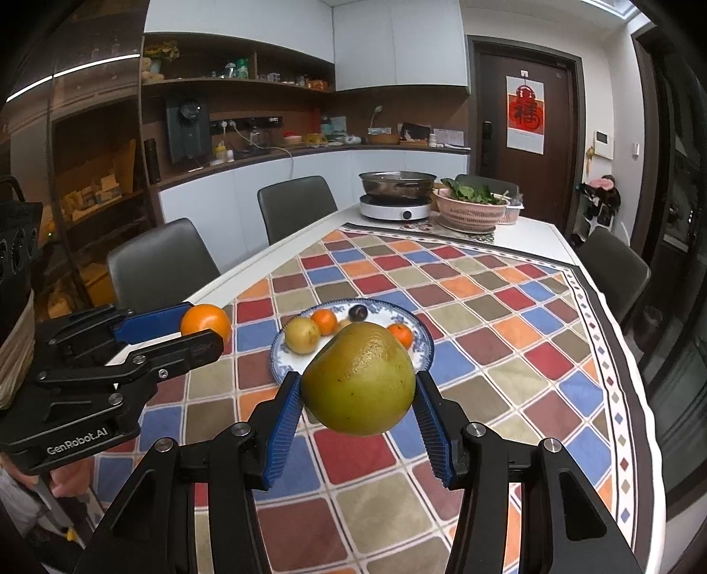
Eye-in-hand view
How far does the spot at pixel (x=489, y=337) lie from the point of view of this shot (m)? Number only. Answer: 0.380
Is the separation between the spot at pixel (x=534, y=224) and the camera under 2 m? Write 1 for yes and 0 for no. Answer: 1
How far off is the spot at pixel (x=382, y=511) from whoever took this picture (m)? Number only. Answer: 0.190
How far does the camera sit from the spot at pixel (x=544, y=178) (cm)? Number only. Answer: 173.2
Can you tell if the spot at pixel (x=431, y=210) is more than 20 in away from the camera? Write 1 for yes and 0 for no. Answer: 1
